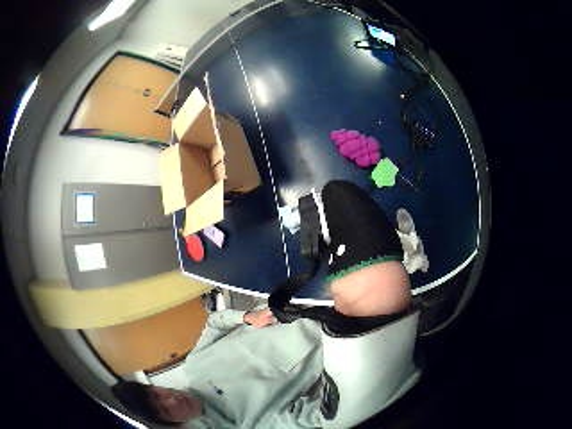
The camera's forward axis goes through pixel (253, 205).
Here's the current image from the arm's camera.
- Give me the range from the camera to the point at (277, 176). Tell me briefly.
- I'd say 41.8 centimeters.
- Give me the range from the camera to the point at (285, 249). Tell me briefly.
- I'd say 40.8 centimeters.
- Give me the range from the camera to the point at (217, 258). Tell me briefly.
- I'd say 58.1 centimeters.
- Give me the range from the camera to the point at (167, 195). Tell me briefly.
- I'd say 44.8 centimeters.
